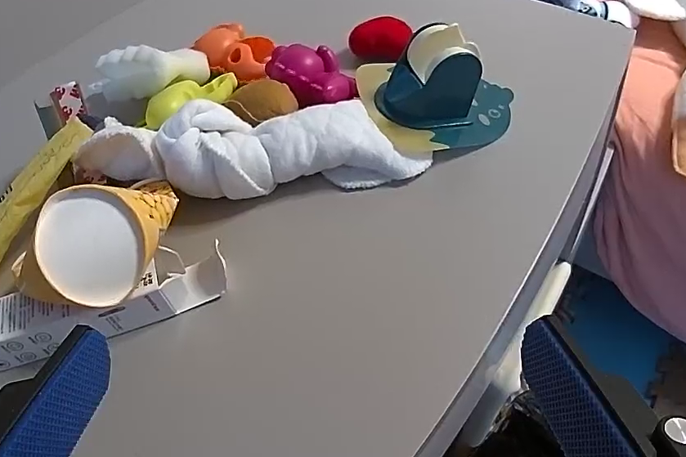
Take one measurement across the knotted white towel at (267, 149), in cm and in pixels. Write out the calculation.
Actual size ≈ 17.0 cm
Edge pixels: (79, 149), (395, 149)
Size in the image = 395 - 79 = 316 px
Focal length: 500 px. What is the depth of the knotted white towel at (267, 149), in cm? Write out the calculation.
Distance from the camera = focal length · actual size / size in the image = 500 · 17.0 / 316 = 26.9 cm
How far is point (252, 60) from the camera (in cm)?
34.5
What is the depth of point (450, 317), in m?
0.21
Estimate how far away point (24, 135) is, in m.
0.36
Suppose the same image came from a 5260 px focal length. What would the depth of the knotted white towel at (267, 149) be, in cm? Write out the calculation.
Distance from the camera = focal length · actual size / size in the image = 5260 · 17.0 / 316 = 283.0 cm
